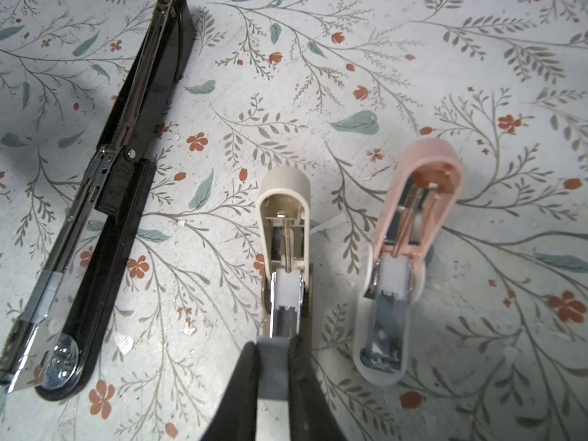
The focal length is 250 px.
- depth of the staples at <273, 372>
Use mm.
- Estimated at 93 mm.
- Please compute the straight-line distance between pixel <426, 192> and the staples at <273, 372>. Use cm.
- They're about 9.2 cm apart.
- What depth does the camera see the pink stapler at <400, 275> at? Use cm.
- 13.2 cm from the camera.
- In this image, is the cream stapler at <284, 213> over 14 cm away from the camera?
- No.
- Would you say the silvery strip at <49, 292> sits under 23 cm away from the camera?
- Yes.
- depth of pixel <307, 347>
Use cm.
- It's about 13.6 cm away.
